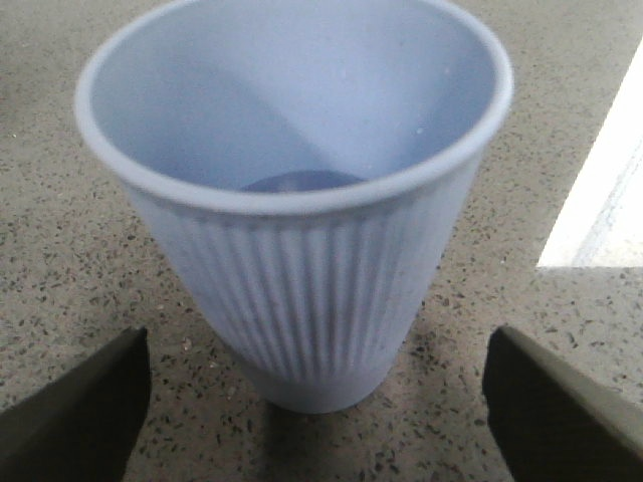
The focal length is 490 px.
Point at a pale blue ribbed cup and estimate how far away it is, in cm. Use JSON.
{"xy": [293, 145], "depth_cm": 15.3}
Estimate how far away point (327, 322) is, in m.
0.102
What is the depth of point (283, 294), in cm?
9.2
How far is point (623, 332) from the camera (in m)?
0.175
